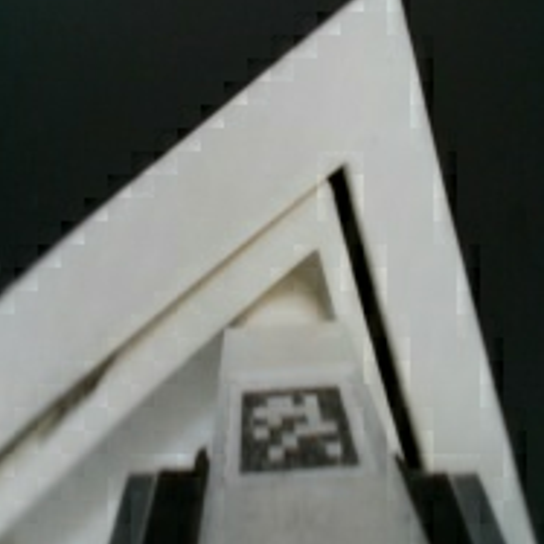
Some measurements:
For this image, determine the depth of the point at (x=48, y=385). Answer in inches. The camera is 5.1 in from the point at (x=48, y=385).
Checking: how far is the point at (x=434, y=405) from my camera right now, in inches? It's roughly 5.0 in from the lens.
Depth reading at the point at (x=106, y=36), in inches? The depth is 5.6 in.
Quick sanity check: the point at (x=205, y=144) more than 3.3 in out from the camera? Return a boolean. True
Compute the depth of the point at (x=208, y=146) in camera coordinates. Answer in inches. I'd say 4.7 in.
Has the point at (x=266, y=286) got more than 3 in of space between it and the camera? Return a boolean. True
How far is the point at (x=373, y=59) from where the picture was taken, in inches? 4.5 in or so.
